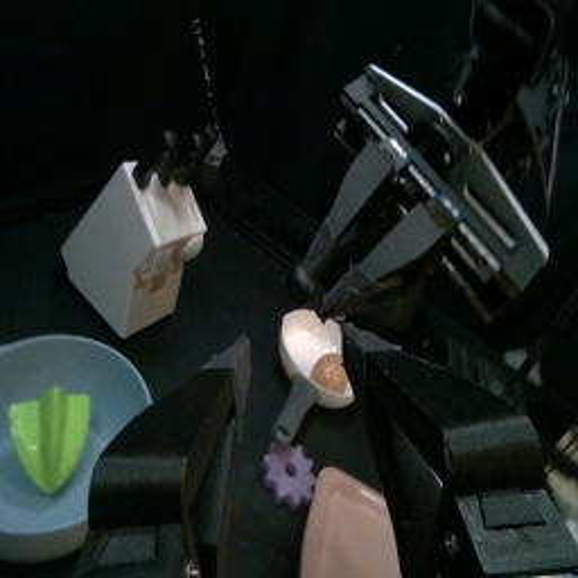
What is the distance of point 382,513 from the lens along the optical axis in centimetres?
32.9

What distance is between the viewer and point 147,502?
0.068m

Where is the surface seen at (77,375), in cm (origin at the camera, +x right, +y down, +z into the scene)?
(-15.8, 4.7, 26.1)

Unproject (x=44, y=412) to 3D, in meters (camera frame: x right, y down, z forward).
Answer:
(-0.156, 0.057, 0.222)

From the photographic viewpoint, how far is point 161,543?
6.8 cm

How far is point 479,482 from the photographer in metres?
0.072

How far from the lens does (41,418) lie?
0.727ft

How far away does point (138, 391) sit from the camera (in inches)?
10.26

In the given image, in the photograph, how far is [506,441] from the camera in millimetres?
73

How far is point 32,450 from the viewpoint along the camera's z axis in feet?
0.714

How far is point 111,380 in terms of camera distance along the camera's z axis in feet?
0.875
